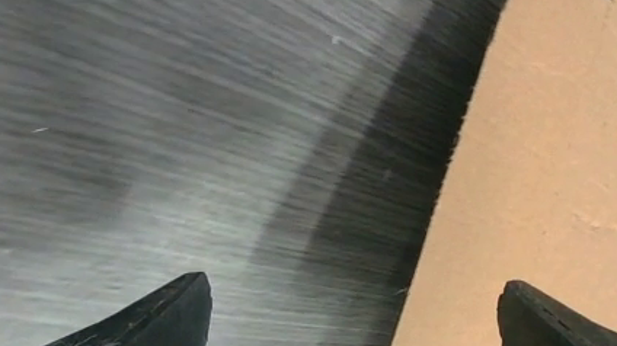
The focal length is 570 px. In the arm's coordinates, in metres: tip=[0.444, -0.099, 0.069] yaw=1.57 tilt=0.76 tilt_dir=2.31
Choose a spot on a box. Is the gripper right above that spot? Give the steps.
Box: at (613, 176)
Spot straight below the gripper: (256, 213)
Error right in the picture ≈ 0.146 m
Error up in the picture ≈ -0.003 m
Picture right, in the arm's axes = (cos(yaw), sin(yaw)) = (cos(1.57), sin(1.57)) = (0.001, 1.000)
Picture up, in the arm's axes = (-sin(yaw), cos(yaw)) = (-1.000, 0.001)
Move = error right * picture right + error up * picture up = 0.146 * (0.001, 1.000) + (-0.003) * (-1.000, 0.001) = (0.003, 0.146) m
Goal = tip + move = (0.444, -0.099) + (0.003, 0.146) = (0.447, 0.047) m
Length of the move = sqrt(0.003^2 + 0.146^2) = 0.146 m
Lined up (within 0.02 m)? 0.146 >= 0.02, so no
